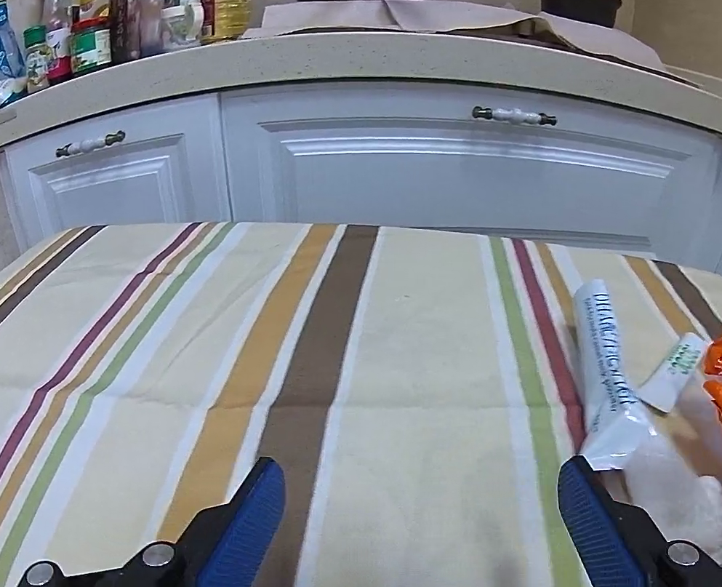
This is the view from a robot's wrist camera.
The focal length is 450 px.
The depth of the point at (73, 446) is nineteen centimetres.
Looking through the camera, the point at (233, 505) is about nine centimetres away.
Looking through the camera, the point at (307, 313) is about twenty-eight centimetres away.
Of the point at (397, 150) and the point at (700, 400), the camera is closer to the point at (700, 400).
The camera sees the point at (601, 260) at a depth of thirty-five centimetres.
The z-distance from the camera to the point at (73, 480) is seventeen centimetres.
